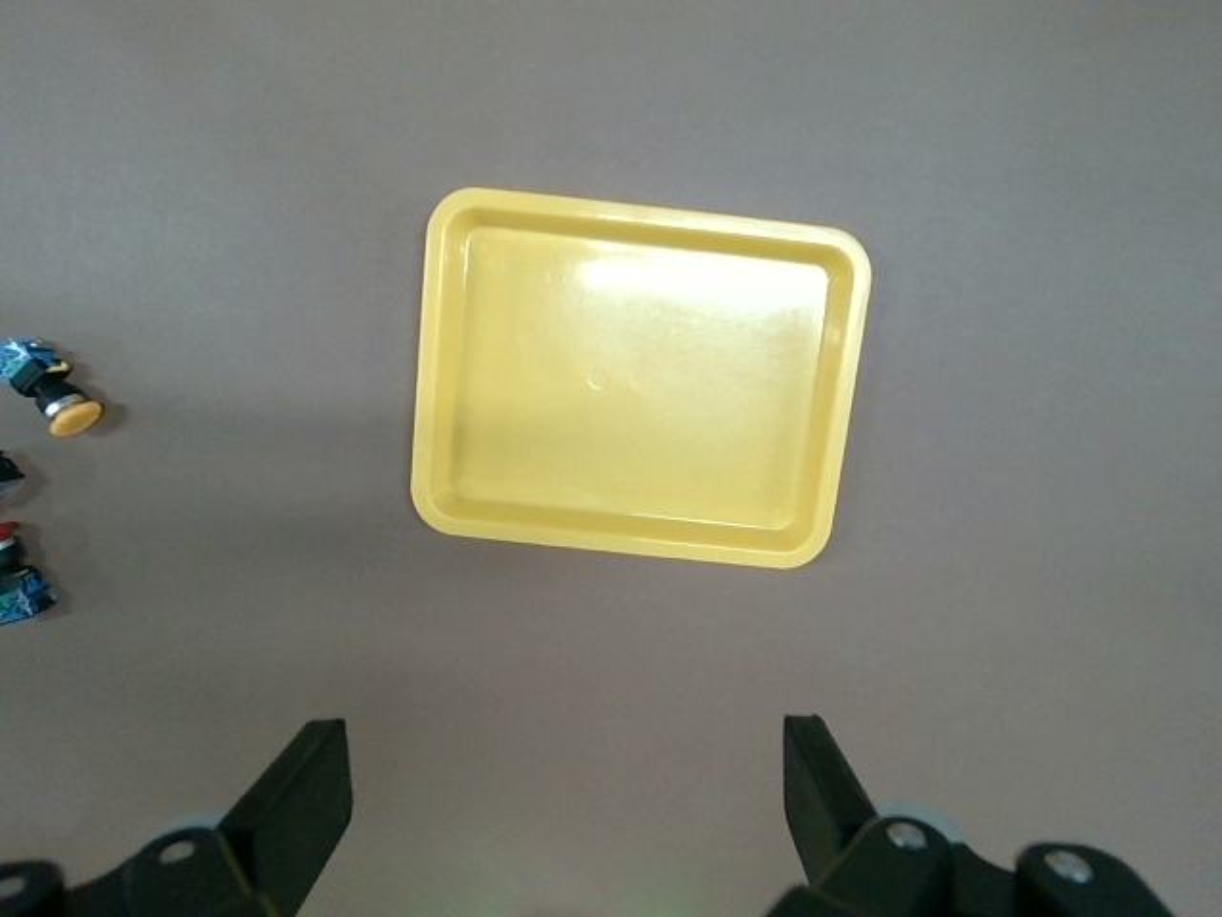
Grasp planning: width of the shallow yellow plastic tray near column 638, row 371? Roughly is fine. 33 cm.
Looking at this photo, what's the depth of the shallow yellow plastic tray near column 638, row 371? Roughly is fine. 59 cm.
